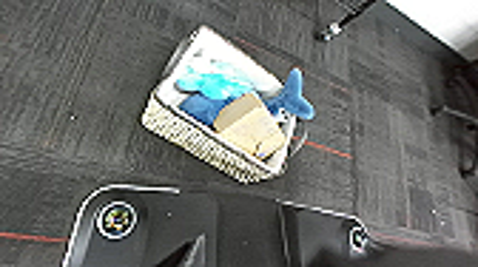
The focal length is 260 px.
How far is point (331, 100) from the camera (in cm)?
113.8
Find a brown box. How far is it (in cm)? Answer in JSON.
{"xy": [251, 126], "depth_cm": 65.7}
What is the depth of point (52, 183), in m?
0.59
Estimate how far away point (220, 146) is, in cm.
65.6
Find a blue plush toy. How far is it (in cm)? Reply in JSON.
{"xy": [291, 95], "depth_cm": 73.9}
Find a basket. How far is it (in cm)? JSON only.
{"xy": [192, 140], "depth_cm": 68.1}
